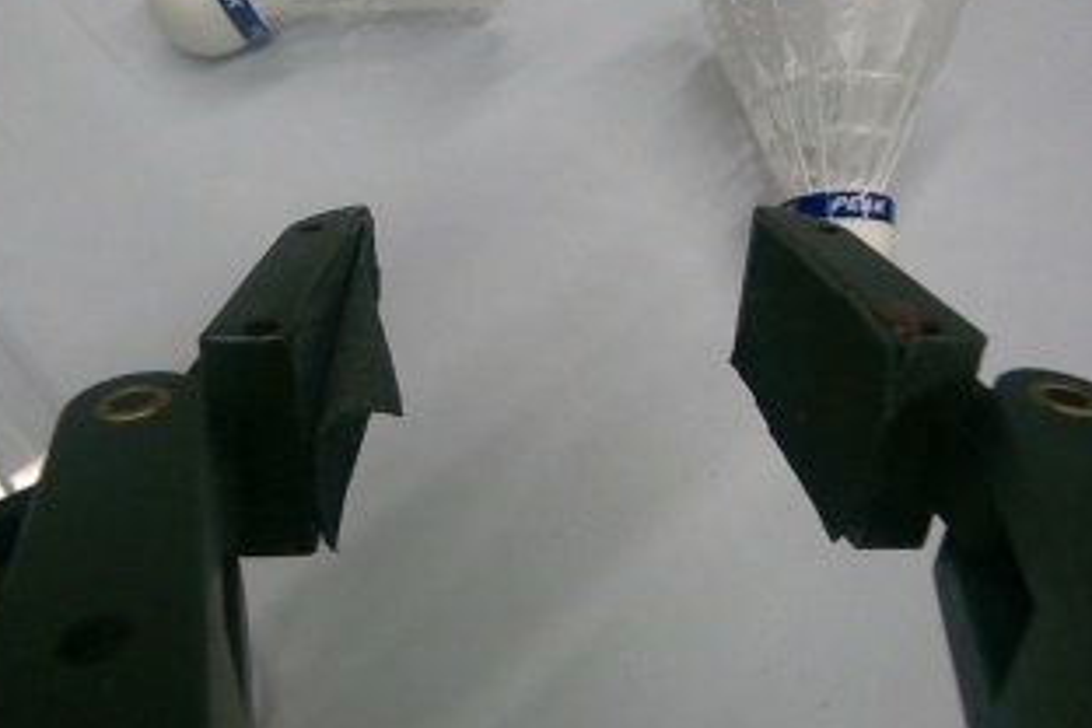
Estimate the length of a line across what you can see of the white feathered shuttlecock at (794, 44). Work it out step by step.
Real size ≈ 5.2 cm
Endpoints: (708, 17), (928, 86)
Apparent size = √((928 − 708)² + (86 − 17)²) = 231 px
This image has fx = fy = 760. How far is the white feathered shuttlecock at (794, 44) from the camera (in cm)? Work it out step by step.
Distance from the camera = focal length × real size ÷ apparent size = 760 × 5.2 ÷ 231 = 17.1 cm
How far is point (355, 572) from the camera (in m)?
0.148
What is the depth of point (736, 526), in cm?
16.1
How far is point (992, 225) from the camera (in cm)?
20.1
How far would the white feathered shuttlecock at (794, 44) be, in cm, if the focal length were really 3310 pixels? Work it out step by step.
Distance from the camera = focal length × real size ÷ apparent size = 3310 × 5.2 ÷ 231 = 74.5 cm
